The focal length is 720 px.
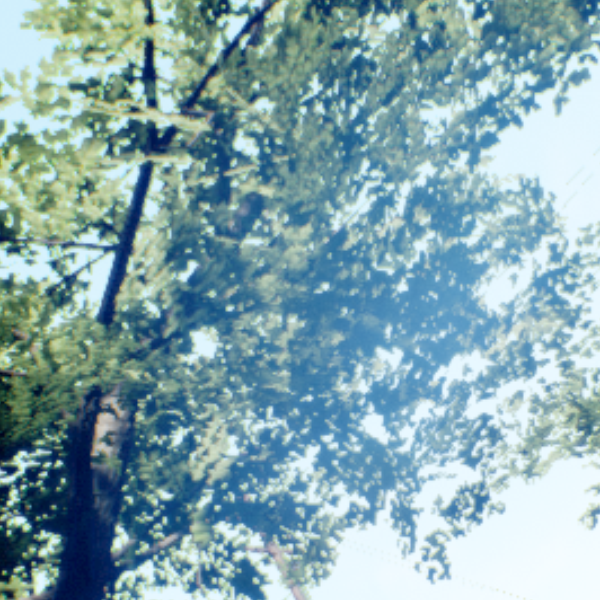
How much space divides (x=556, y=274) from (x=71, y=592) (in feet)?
12.6

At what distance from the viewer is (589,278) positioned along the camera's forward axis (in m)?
7.26

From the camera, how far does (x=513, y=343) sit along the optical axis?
588 centimetres

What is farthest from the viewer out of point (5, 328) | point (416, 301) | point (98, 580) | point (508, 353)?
point (508, 353)

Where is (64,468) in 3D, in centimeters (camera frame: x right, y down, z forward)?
(-302, 229, 1006)

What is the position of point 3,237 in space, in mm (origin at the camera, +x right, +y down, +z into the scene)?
(-2441, -458, 6894)

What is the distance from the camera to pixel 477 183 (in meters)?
12.7

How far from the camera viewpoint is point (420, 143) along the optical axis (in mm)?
4869

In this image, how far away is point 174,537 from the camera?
7.91m

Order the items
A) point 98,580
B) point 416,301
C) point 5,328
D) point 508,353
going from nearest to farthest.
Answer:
point 5,328 → point 416,301 → point 98,580 → point 508,353

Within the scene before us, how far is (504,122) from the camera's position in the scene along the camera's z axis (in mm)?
4612

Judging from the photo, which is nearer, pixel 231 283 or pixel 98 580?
pixel 231 283

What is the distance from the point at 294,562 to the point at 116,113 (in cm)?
1036

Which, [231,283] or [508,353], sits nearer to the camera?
[231,283]

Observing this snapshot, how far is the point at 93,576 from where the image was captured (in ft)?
15.8

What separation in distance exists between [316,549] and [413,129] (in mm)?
3205

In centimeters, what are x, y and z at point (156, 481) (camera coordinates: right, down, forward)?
(-104, 140, 560)

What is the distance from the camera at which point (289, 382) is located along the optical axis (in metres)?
4.20

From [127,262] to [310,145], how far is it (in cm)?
132

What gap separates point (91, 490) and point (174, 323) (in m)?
1.87

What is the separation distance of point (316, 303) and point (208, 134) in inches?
126

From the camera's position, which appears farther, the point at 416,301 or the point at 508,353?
the point at 508,353

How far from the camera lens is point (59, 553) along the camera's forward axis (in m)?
10.0
